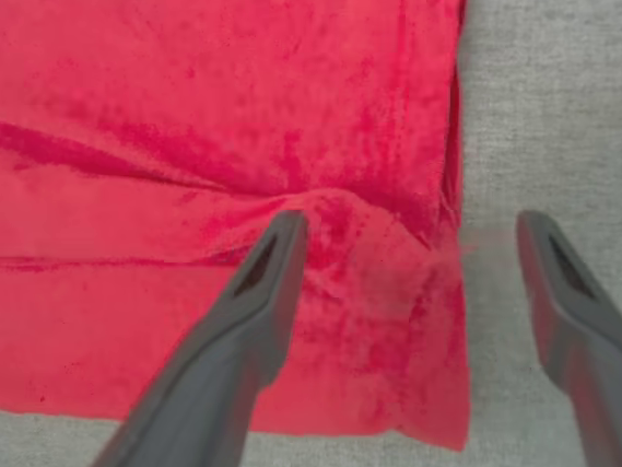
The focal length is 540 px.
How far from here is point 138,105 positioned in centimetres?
15.6

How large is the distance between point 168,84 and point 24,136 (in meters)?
0.05

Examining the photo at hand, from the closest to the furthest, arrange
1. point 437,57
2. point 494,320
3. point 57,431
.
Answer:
point 437,57 → point 494,320 → point 57,431

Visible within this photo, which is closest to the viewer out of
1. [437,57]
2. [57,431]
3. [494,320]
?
[437,57]

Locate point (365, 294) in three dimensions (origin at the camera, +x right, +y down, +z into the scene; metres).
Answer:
(0.015, 0.016, 0.145)

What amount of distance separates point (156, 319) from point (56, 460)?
0.09 m

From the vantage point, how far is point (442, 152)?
0.437 feet

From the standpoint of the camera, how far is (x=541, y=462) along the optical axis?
15.3cm

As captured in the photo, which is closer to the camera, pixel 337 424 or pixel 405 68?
pixel 405 68

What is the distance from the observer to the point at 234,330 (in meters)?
0.08

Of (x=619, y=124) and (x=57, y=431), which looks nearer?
(x=619, y=124)

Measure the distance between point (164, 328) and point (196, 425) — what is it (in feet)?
0.32

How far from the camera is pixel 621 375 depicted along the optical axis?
0.07 metres

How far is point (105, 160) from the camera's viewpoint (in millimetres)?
162

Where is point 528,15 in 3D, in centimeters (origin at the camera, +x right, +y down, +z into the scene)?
(5.9, -6.0, 13.6)

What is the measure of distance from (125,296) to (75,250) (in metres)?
0.02

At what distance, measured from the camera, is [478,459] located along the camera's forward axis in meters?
0.16

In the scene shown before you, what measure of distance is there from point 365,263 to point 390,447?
63 millimetres

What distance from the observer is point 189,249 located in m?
0.16

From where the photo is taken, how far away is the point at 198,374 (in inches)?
3.04

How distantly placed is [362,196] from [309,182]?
0.01m

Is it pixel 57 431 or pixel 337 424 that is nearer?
pixel 337 424

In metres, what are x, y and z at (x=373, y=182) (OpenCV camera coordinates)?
(0.016, -0.014, 0.139)
